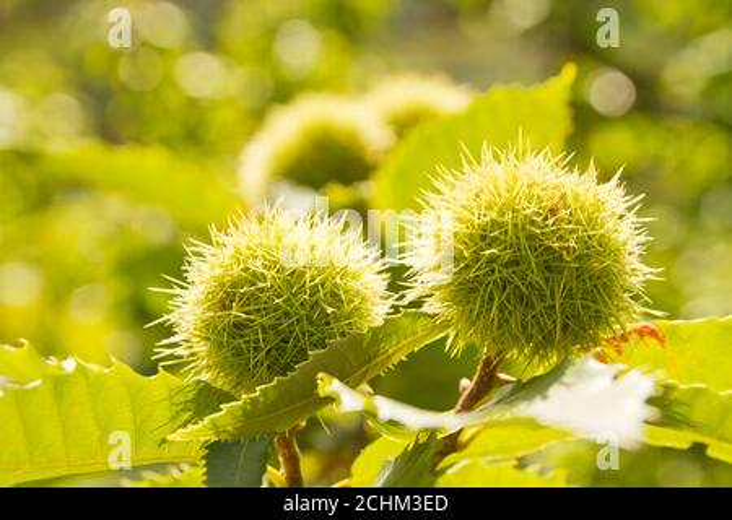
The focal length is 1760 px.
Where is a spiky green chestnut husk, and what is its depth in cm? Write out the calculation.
Location: (531, 257)
Edge pixels: (417, 241), (651, 277)
Span in the image = √((651 − 417)² + (277 − 241)²) = 237 px
Physical span ≈ 6.2 cm
Distance from the camera = focal length × physical span ÷ span in the image = 1760 × 6.2 ÷ 237 = 46.0 cm
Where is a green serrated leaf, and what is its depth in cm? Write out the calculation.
Location: (537, 397)
Edge pixels: (322, 394), (651, 394)
Span in the image = 651 − 322 = 329 px
Physical span ≈ 7.3 cm
Distance from the camera = focal length × physical span ÷ span in the image = 1760 × 7.3 ÷ 329 = 39.1 cm
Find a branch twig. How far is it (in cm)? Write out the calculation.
Location: (472, 397)
Edge pixels: (436, 462), (498, 356)
Span in the image = √((498 − 436)² + (462 − 356)²) = 123 px
Physical span ≈ 3.2 cm
Distance from the camera = focal length × physical span ÷ span in the image = 1760 × 3.2 ÷ 123 = 45.8 cm
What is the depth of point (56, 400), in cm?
47.6
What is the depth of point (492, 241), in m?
0.464
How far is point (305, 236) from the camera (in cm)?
48.3
